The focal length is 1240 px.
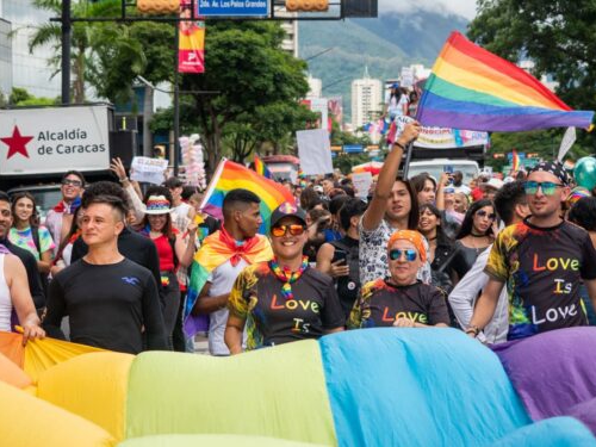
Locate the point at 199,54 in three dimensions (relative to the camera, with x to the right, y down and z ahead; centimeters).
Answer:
(-293, -505, 3682)

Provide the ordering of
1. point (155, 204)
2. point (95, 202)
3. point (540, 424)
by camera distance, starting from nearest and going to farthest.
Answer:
point (540, 424)
point (95, 202)
point (155, 204)

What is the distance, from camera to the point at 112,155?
2100 centimetres

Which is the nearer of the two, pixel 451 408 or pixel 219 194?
pixel 451 408

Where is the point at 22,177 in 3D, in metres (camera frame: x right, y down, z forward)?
(-4.58, -0.77, 20.43)

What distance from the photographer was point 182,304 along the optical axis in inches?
438

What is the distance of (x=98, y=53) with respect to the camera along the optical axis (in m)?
47.7

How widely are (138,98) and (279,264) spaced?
239 feet

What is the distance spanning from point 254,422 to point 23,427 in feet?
3.12

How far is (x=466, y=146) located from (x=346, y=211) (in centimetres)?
3401

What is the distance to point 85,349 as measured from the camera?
597cm

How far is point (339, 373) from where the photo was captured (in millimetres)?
4316

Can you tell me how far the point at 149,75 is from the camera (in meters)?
56.9

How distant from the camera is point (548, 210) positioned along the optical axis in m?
6.25

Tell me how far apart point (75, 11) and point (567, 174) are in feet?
121

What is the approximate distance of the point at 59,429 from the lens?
129 inches

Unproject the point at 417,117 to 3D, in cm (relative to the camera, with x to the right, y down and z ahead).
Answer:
(81, -71, 835)

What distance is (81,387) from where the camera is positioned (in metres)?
4.32

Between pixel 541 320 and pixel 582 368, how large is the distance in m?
1.97

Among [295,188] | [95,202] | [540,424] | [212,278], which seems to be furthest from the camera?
[295,188]

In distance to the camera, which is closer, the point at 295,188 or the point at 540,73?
the point at 295,188

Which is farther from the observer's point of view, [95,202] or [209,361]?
[95,202]

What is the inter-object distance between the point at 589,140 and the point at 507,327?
154 ft
